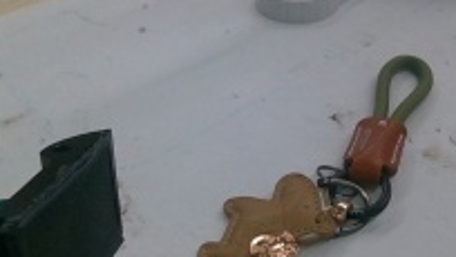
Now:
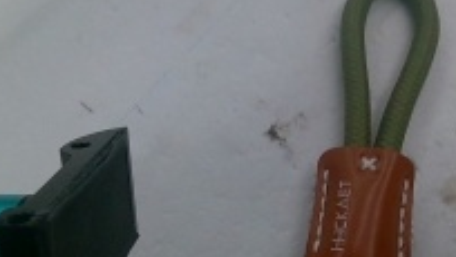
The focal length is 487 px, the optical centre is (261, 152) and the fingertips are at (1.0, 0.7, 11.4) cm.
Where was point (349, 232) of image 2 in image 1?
[367, 145]
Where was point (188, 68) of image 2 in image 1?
[292, 87]
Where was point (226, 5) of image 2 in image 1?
[317, 65]
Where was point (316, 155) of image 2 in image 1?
[355, 124]
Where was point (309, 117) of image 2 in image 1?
[355, 113]
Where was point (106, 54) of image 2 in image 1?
[248, 76]
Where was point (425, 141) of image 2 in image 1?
[418, 131]
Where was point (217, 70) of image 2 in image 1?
[308, 89]
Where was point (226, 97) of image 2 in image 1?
[311, 100]
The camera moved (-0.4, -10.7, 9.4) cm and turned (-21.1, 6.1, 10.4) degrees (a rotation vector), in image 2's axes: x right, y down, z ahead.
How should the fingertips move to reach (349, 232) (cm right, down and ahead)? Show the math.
Match in image 1: (367, 145)
Lens distortion: small
Without the rotation = (367, 145) rotated by (21.1, -6.1, -10.4) degrees = (300, -58)
Shift in y = -58 − 232 = -290 px
Pixels from centre = -58 − 152 = -210 px
Depth = (focal length × move down − pixels from centre × move ahead) / shift = (487 × (-10.7) − (-210) × 9.4) / (-290) = (-5210.9 − (-1974)) / (-290) = -3236.9 / (-290) = 11.2 cm
Right of the camera = (x − centre x) × depth / focal length = (349 − 261) × 11.2 / 487 = 2.0 cm
Down from the camera = (y − centre y) × depth / focal length = (232 − 152) × 11.2 / 487 = 1.8 cm
Offset = (right, down, depth) − fingertips = (2.0, 1.8, 11.2) − (1.0, 0.7, 11.4) = (1.0, 1.1, -0.2) cm
Between the fingers? maybe
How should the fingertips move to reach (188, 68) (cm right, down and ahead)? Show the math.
Match in image 1: (292, 87)
Lens distortion: small
Without the rotation = (292, 87) rotated by (21.1, -6.1, -10.4) degrees = (209, -114)
Shift in y = -114 − 68 = -182 px
Pixels from centre = -114 − 152 = -266 px
Depth = (focal length × move down − pixels from centre × move ahead) / shift = (487 × (-10.7) − (-266) × 9.4) / (-182) = (-5210.9 − (-2500.4)) / (-182) = -2710.5 / (-182) = 14.9 cm
Right of the camera = (x − centre x) × depth / focal length = (188 − 261) × 14.9 / 487 = -2.2 cm
Down from the camera = (y − centre y) × depth / focal length = (68 − 152) × 14.9 / 487 = -2.6 cm
Offset = (right, down, depth) − fingertips = (-2.2, -2.6, 14.9) − (1.0, 0.7, 11.4) = (-3.2, -3.3, 3.5) cm
Between the fingers? no
